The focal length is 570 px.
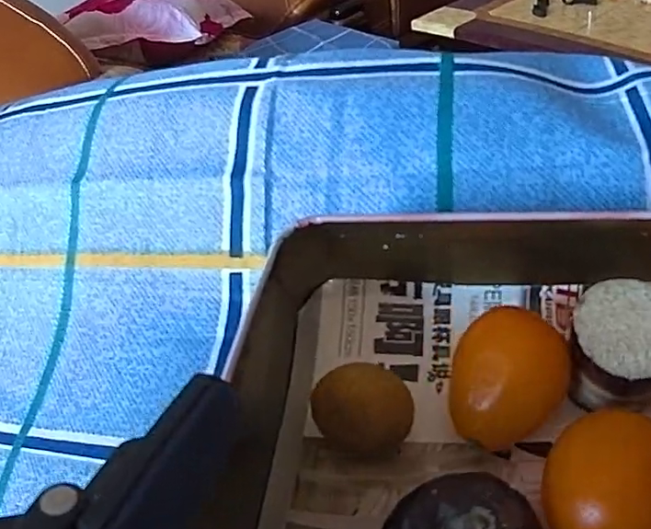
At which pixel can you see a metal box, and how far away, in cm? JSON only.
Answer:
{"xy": [271, 327], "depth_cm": 16.0}

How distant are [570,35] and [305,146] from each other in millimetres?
1185

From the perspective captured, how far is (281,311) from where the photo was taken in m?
0.169

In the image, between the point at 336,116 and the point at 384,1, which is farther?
the point at 384,1

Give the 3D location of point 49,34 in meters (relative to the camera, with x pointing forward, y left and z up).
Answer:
(0.870, 0.523, 0.386)

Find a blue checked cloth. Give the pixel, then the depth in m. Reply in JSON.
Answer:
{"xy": [115, 189], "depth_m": 0.225}

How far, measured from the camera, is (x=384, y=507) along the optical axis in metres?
0.146

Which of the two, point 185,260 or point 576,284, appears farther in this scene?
point 185,260

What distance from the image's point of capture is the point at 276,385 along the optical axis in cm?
16.5

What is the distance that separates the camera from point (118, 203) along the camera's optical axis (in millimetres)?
225

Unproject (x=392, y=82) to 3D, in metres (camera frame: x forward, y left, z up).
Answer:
(0.210, -0.024, 0.070)

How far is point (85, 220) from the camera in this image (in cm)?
22.7

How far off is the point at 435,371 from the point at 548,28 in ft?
4.145

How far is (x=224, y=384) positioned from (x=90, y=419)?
11.1 centimetres

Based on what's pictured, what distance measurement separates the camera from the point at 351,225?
169 mm

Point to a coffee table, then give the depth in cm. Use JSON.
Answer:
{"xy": [575, 14], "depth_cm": 123.2}

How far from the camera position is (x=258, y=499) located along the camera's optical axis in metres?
0.146

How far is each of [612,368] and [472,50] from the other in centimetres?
121.3

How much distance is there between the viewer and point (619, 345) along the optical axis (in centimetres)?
13.6

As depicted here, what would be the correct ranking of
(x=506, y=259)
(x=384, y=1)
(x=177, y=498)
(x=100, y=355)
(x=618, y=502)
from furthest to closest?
(x=384, y=1), (x=100, y=355), (x=506, y=259), (x=618, y=502), (x=177, y=498)
